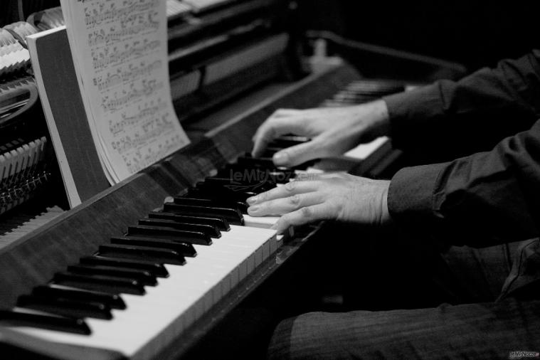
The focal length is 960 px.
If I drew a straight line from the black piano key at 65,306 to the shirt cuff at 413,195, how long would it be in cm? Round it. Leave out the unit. 45
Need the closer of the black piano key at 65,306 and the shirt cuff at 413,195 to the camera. black piano key
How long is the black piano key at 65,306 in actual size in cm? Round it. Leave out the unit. 10
